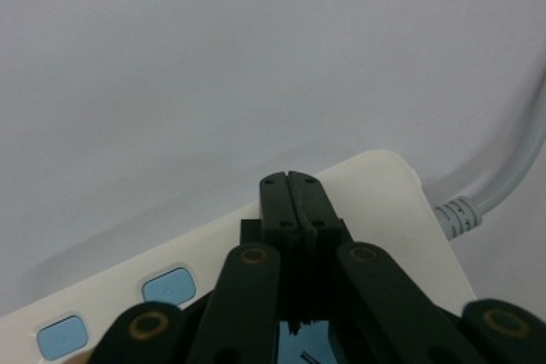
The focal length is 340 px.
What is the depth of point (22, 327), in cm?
12.0
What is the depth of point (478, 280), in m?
0.14
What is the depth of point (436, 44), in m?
0.15
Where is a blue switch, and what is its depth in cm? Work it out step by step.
Pixel: (64, 336)
Opposite edges: (40, 347), (85, 328)
Span in pixels = √((85 − 40)² + (347 − 328)²) = 49 px
Physical span ≈ 1.8 cm
Distance = focal length × physical span / span in pixels = 340 × 1.8 / 49 = 12.5 cm
